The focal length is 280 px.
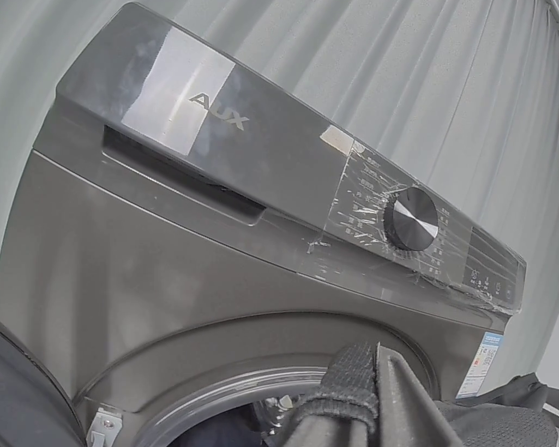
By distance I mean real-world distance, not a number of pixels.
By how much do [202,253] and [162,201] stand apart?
0.144 ft

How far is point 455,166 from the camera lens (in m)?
0.929

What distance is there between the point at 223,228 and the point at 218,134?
64mm

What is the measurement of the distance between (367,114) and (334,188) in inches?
27.16

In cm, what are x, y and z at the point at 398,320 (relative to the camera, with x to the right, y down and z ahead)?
(11.5, 10.1, 26.2)

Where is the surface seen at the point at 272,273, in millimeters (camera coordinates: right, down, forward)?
(-6, 38, 221)

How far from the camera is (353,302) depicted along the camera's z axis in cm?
24.3

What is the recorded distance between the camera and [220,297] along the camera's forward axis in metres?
0.215

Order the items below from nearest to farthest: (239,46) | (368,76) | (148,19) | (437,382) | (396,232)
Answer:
(148,19) < (396,232) < (437,382) < (239,46) < (368,76)

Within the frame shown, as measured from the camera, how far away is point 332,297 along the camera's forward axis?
23.7 cm

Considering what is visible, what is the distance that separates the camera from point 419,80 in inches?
32.86

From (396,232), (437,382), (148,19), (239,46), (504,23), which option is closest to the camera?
(148,19)

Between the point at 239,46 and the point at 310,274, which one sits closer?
the point at 310,274

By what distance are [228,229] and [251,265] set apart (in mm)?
32

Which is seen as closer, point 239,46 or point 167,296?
point 167,296

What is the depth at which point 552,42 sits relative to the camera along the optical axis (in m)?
1.113

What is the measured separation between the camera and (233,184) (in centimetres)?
19.3

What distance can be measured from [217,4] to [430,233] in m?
0.771

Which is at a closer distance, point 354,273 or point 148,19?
point 148,19

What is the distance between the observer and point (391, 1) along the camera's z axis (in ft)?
2.503

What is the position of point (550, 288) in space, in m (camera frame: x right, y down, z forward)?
(1.830, 0.514, 1.363)

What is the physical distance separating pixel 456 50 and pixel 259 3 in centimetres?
80.7

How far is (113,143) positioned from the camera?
7.18 inches
